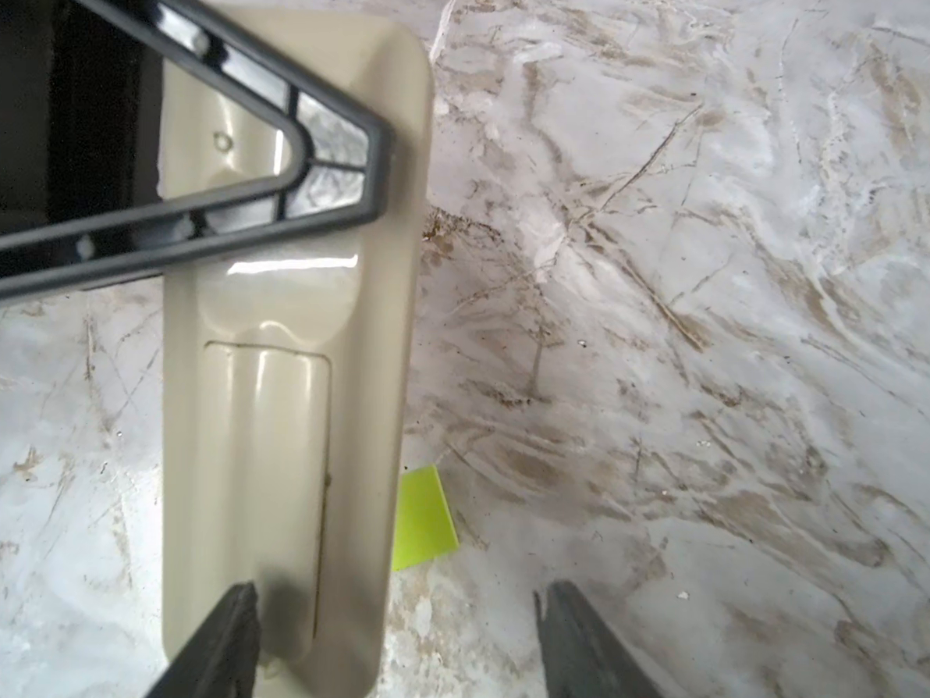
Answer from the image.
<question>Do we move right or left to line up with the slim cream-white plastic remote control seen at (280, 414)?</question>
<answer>Left.</answer>
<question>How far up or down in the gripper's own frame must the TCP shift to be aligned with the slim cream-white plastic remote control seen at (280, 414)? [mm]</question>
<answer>Up by 29 mm.</answer>
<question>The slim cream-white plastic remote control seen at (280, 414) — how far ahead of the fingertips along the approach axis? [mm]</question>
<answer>16 mm.</answer>
